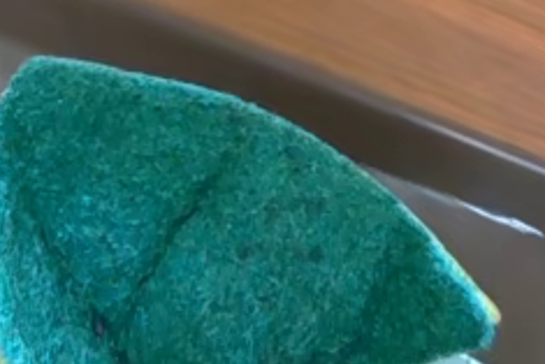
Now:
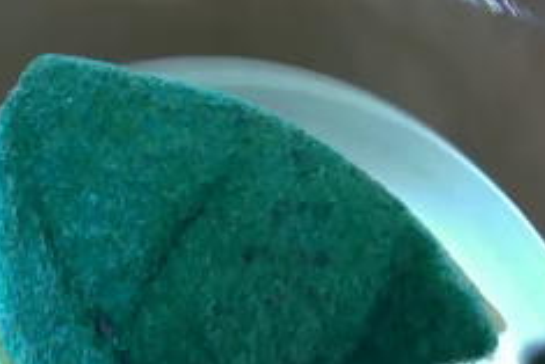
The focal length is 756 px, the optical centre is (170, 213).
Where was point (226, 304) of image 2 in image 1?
moved
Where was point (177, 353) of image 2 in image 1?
moved
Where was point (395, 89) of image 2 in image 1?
hidden
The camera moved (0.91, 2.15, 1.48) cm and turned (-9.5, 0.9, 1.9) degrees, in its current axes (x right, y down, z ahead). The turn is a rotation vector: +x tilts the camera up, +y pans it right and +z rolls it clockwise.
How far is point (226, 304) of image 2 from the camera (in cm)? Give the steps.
Same point in image 1: it moved, so can't triangulate
Depth ≈ 9.0 cm
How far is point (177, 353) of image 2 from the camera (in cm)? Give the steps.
Same point in image 1: it moved, so can't triangulate
Depth ≈ 8.7 cm
